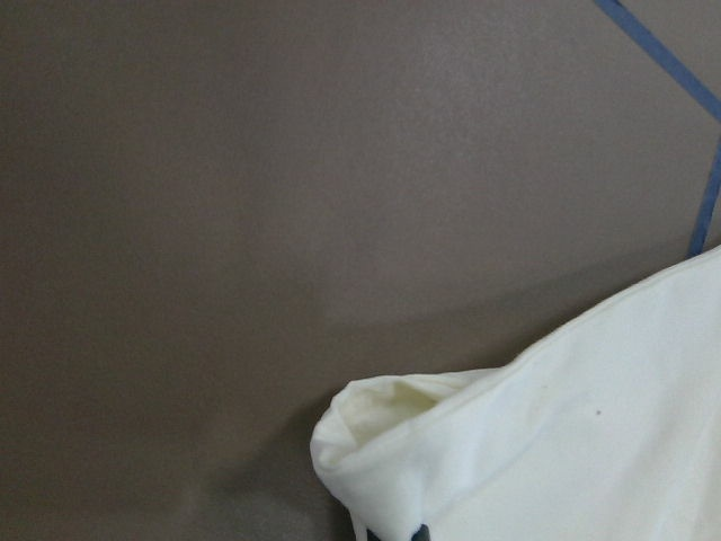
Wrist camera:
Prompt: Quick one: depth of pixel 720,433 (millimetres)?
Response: 248mm from the camera.

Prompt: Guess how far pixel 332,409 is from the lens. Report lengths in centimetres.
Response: Looks like 17.3cm.

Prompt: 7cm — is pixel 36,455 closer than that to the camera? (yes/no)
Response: no

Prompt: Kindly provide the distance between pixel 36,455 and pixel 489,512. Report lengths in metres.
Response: ~0.149m

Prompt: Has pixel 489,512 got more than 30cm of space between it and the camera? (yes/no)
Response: no

